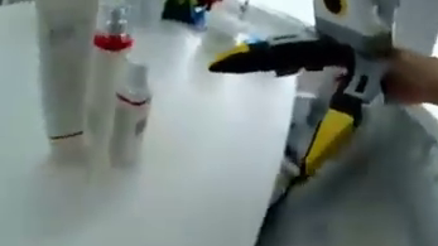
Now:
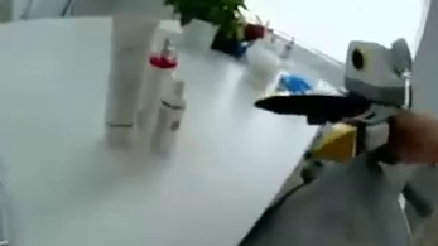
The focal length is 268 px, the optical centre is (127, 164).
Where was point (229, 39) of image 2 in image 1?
[181, 6]
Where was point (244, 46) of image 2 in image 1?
[198, 11]
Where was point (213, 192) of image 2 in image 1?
[200, 203]
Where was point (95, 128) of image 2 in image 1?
[39, 143]
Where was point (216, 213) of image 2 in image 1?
[209, 233]
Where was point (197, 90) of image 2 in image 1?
[155, 67]
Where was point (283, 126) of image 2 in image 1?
[258, 97]
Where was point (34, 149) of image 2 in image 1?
out of view
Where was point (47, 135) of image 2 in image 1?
out of view
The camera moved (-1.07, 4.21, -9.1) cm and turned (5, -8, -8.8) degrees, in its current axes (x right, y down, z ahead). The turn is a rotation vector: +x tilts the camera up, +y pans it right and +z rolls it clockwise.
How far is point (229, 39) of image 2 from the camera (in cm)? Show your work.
Same point in image 1: (181, 6)
Lens distortion: too large to triangulate
Estimated depth ≈ 102.7 cm
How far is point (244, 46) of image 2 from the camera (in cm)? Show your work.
Same point in image 1: (198, 11)
Lens distortion: too large to triangulate
Estimated depth ≈ 104.1 cm
